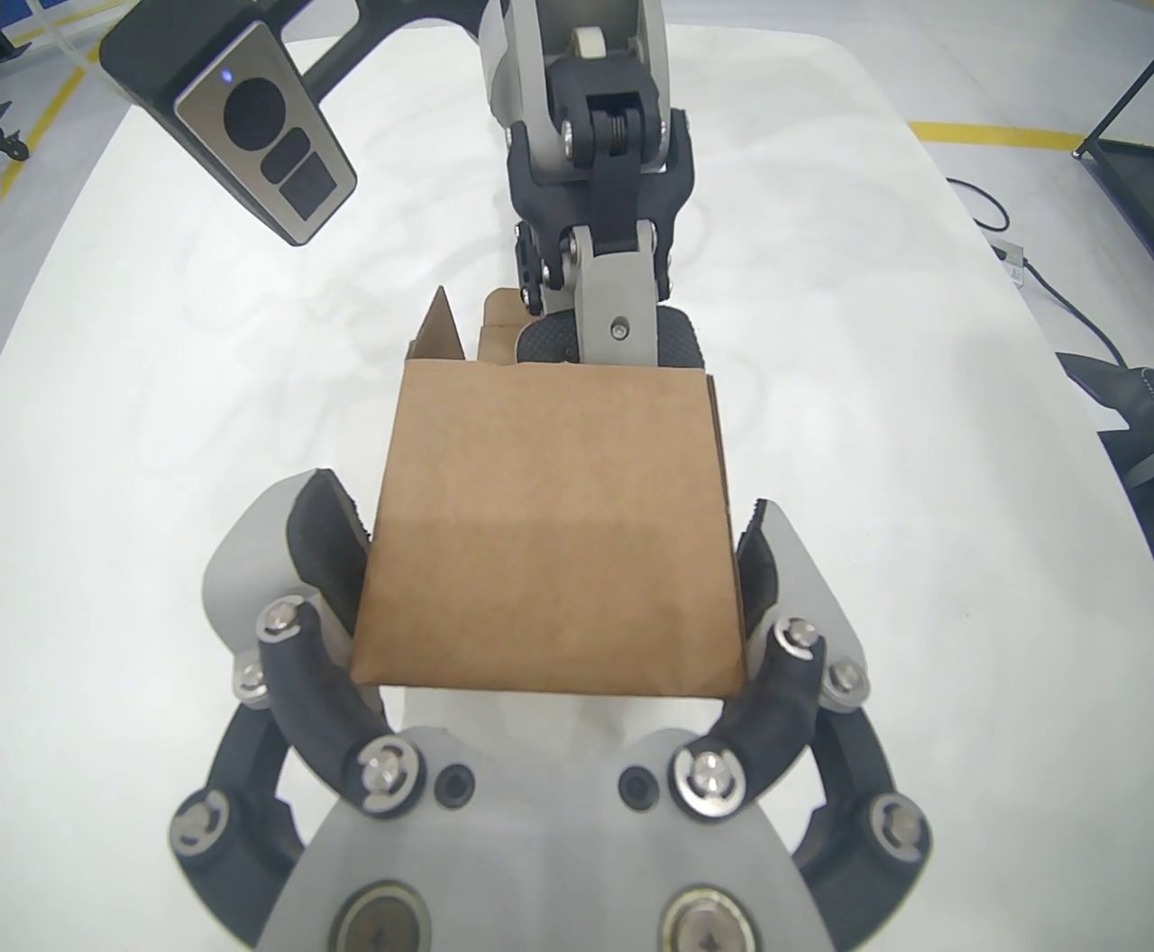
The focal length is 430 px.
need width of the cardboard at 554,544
8.1 cm wide.
